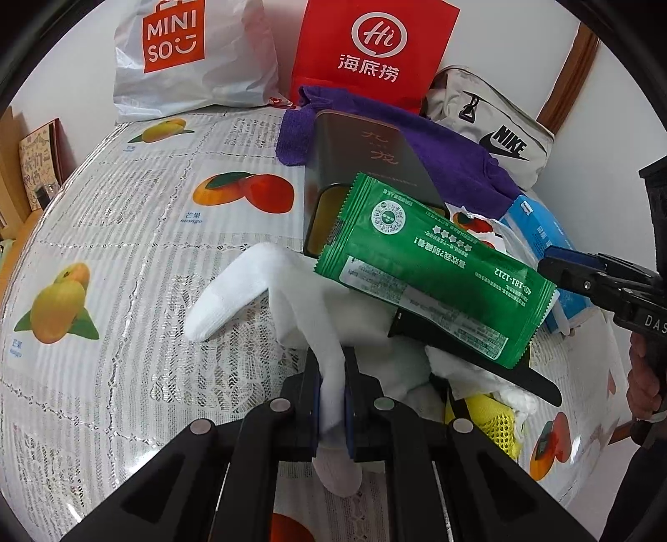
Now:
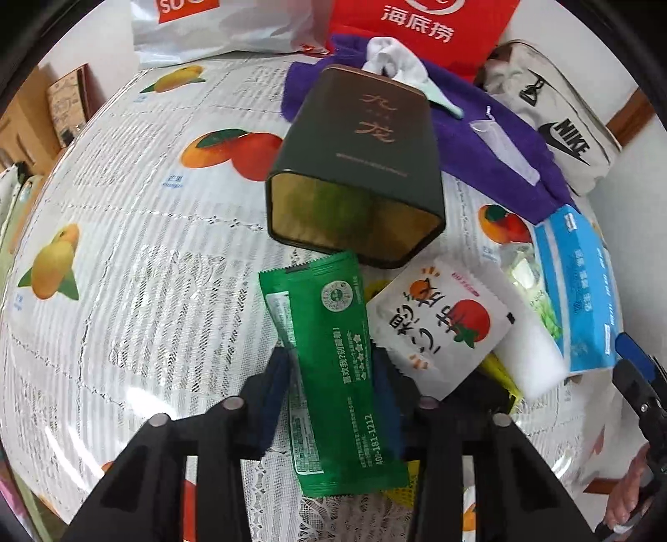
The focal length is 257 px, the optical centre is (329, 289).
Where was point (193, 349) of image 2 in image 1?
[255, 365]
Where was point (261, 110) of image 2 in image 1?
[256, 156]
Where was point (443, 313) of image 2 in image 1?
hidden
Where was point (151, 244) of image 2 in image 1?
[183, 274]
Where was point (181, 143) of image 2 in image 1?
[189, 185]
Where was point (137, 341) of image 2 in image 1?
[186, 369]
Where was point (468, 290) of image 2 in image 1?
hidden
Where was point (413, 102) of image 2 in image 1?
[395, 135]
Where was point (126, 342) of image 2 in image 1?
[171, 374]
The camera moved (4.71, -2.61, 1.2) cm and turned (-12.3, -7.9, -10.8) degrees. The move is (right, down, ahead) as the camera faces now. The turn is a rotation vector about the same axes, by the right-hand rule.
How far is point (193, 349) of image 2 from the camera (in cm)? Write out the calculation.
In image 1: (255, 365)
Lens distortion: too large to triangulate
Depth ≈ 11.8 cm
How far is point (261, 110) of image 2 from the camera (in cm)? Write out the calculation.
In image 1: (256, 156)
Lens distortion: too large to triangulate
Depth ≈ 17.9 cm
